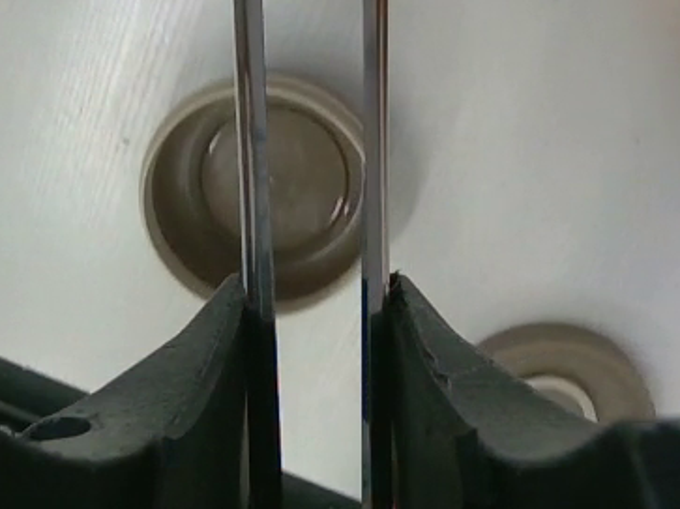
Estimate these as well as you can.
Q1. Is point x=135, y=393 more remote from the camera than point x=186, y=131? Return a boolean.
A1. False

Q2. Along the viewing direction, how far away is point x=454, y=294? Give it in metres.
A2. 0.395 meters.

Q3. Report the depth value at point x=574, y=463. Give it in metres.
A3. 0.042 meters.

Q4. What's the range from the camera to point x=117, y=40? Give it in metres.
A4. 0.358 meters.

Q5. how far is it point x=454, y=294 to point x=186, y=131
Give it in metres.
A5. 0.164 meters.

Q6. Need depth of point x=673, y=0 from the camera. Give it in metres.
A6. 0.338 meters.

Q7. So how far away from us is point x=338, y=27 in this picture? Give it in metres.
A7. 0.350 meters.

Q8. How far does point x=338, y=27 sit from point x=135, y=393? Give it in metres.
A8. 0.294 meters.

